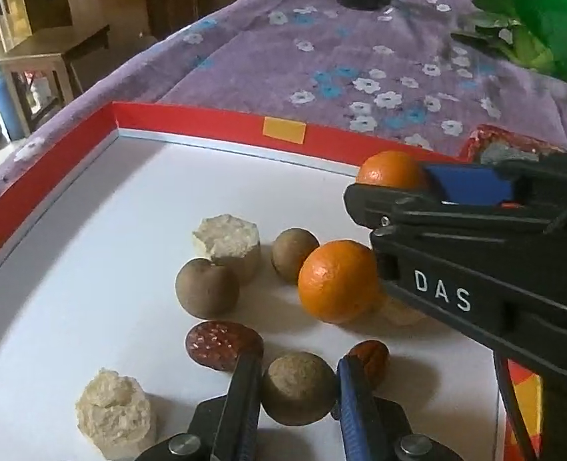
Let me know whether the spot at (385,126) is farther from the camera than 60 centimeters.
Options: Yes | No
No
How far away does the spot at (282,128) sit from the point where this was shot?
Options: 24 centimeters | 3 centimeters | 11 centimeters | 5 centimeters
24 centimeters
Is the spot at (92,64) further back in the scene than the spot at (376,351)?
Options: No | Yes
Yes
